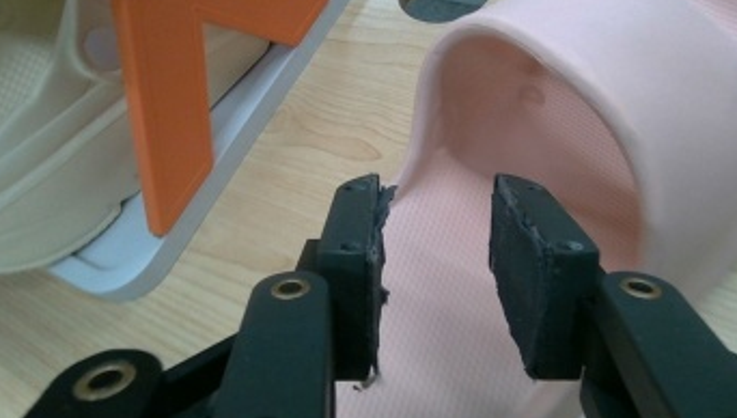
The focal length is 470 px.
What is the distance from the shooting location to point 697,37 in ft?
0.368

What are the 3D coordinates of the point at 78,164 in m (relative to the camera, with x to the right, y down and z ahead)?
(-0.109, -0.017, 0.184)

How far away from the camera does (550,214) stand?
8.4 cm

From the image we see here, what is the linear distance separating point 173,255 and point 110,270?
0.024 m

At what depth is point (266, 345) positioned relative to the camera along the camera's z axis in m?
0.061

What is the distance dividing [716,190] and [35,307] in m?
0.256

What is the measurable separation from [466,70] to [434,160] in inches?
1.40

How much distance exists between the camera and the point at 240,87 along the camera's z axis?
229 mm

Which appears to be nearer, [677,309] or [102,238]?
[677,309]

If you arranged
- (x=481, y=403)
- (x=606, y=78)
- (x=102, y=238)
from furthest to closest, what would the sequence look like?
(x=102, y=238)
(x=481, y=403)
(x=606, y=78)

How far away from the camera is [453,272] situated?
16.1 centimetres

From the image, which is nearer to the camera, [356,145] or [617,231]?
[617,231]

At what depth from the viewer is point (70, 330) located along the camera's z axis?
0.663 ft

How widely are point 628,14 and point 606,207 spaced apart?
0.221ft

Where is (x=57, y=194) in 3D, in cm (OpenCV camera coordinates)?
(-11.6, -0.6, 18.3)

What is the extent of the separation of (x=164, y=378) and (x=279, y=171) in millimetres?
157

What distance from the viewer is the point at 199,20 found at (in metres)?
0.176

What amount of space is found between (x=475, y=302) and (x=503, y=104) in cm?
6.8

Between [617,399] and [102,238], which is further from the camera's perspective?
[102,238]

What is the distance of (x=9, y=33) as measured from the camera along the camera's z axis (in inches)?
8.40

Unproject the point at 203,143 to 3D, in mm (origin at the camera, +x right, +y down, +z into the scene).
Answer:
(-68, -27, 198)

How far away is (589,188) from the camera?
6.15 inches

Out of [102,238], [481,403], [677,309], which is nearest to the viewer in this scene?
[677,309]
